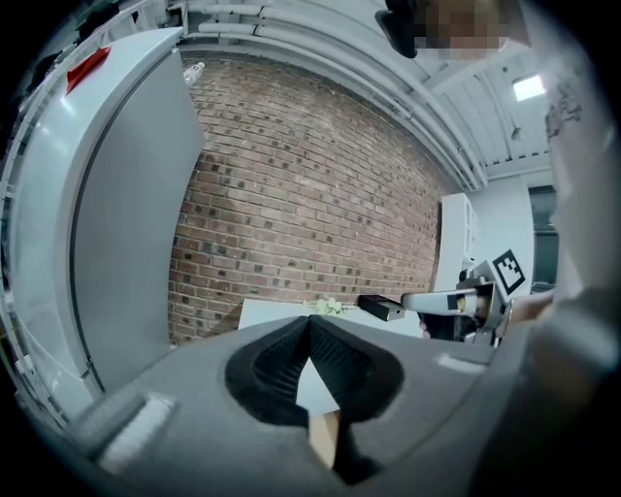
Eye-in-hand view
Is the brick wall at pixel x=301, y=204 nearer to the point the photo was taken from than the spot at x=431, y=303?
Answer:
nope
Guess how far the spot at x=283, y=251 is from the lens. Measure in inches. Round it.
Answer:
31 in
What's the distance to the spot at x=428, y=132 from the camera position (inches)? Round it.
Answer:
44 in
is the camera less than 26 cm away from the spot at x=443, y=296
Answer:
yep
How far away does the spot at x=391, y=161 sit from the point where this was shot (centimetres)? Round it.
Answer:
107 cm
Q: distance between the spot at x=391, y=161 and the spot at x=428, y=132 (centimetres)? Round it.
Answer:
81 cm
